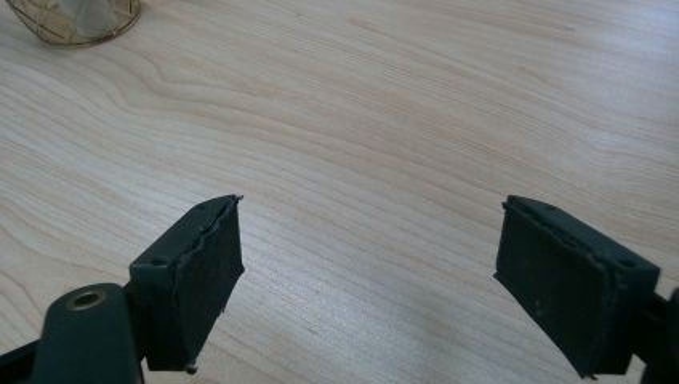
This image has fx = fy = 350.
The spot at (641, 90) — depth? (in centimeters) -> Depth: 20.1 cm.
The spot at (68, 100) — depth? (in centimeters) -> Depth: 20.0 cm.
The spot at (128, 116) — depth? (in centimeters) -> Depth: 19.3 cm.
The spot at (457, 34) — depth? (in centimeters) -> Depth: 23.2 cm.
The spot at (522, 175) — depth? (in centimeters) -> Depth: 17.0 cm.
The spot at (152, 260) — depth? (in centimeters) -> Depth: 6.5 cm.
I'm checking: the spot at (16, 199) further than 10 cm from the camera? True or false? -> true
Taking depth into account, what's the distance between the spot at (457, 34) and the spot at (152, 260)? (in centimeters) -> Straight line: 23.4 cm.
